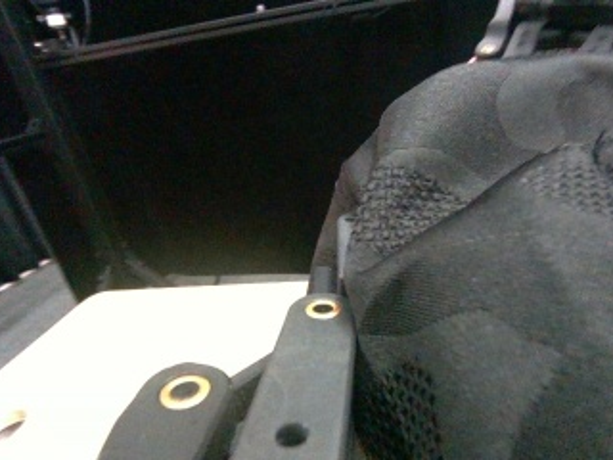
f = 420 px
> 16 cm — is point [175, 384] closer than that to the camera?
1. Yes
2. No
1
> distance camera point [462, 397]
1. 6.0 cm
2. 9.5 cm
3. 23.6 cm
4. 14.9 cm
1
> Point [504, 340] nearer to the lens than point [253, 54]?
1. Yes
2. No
1
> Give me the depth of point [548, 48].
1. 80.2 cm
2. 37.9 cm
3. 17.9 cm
3
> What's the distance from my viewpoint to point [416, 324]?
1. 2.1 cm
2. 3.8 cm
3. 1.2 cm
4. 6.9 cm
4
